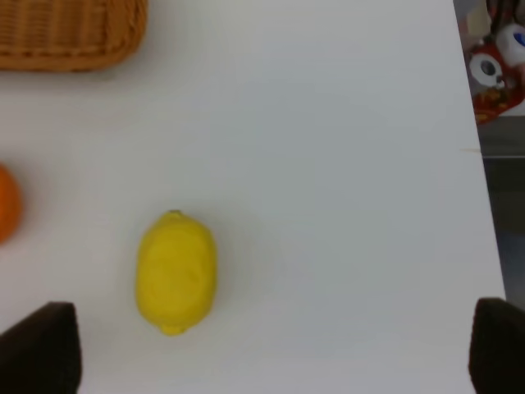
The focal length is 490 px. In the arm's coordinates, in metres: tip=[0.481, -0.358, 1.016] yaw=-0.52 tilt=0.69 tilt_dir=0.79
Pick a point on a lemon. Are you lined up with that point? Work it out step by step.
Lemon: at (176, 273)
Going straight down, the gripper lands at: (194, 336)
Gap right in the image ≈ -0.017 m
Gap up in the image ≈ 0.040 m
Image right, in the arm's axes = (cos(yaw), sin(yaw)) = (cos(-0.52), sin(-0.52)) = (0.868, -0.497)
Image up, in the arm's axes = (-sin(yaw), cos(yaw)) = (0.497, 0.868)
Move = gap right × image right + gap up × image up = -0.017 × (0.868, -0.497) + 0.040 × (0.497, 0.868) = (0.005, 0.043) m
New position = tip + move = (0.481, -0.358) + (0.005, 0.043) = (0.486, -0.315) m
Distance to move = √(0.005² + 0.043²) = 0.043 m
Lined up (within 0.02 m)? 0.043 ≥ 0.02, so no
